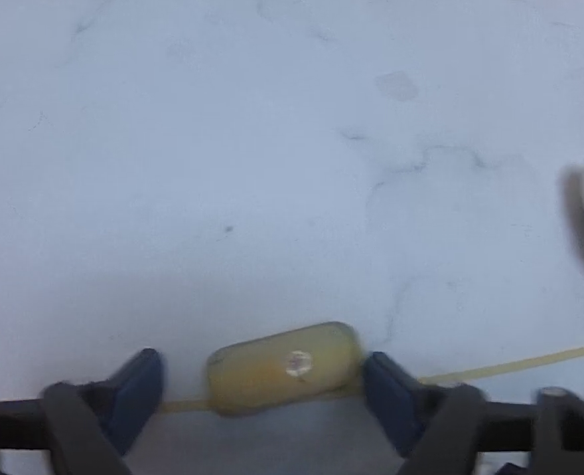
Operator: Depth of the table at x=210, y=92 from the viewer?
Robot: ~21.0 cm
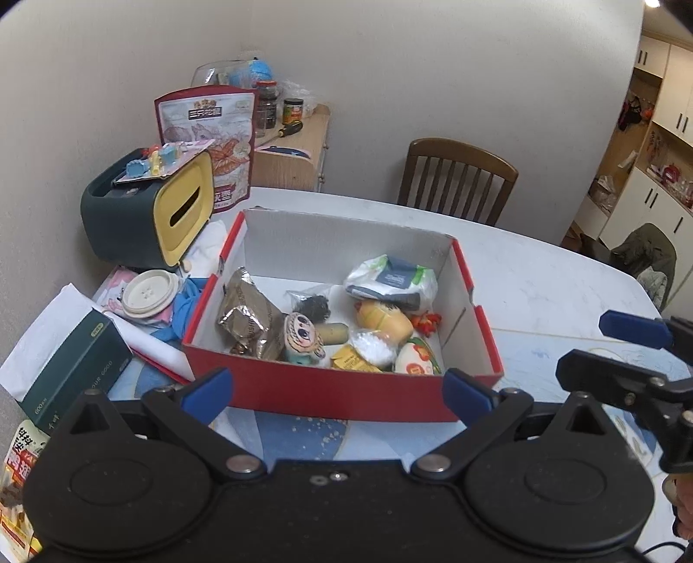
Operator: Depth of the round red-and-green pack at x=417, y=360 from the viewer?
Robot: ~33.8 cm
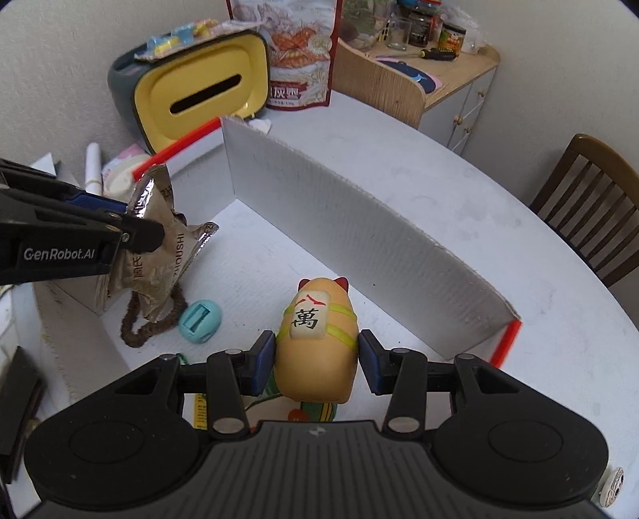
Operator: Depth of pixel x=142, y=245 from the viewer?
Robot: ~14.8 cm
